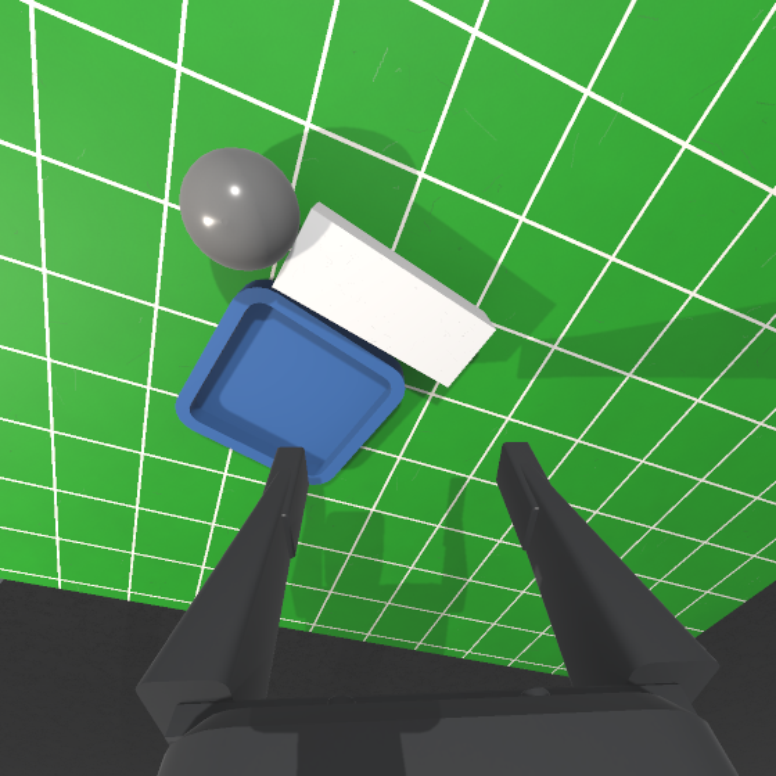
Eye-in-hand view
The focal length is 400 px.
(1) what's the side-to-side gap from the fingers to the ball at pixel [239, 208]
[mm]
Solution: left: 55 millimetres
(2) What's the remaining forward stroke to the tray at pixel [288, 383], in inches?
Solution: about 2.7 inches
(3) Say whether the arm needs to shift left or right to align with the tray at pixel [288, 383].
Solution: left
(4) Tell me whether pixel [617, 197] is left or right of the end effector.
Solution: right
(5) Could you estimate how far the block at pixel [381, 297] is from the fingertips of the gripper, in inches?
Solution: about 2.8 inches
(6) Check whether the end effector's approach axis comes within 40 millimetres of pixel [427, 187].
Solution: no
